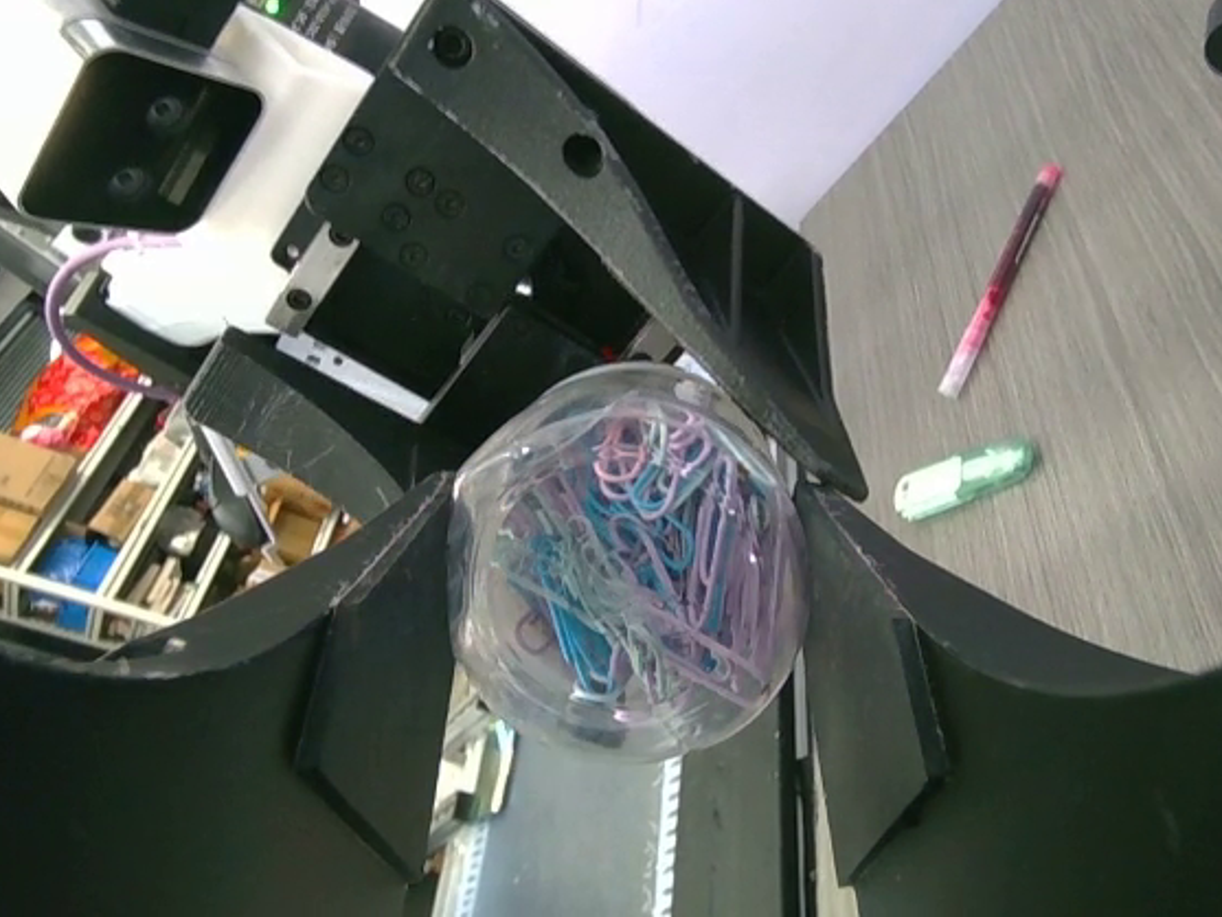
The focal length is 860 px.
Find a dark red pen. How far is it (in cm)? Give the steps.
Location: (1049, 176)
Edges: (946, 396), (1056, 164)
Size in pixels = √((1056 − 946)² + (396 − 164)²) = 257 px
True size ≈ 14.4 cm
Depth = focal length × true size / size in pixels = 860 × 14.4 / 257 = 48.2 cm
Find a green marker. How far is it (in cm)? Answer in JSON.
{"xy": [933, 490], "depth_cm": 44.5}
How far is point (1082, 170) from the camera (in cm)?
46.1
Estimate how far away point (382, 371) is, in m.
0.215
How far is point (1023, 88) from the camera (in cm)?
54.5
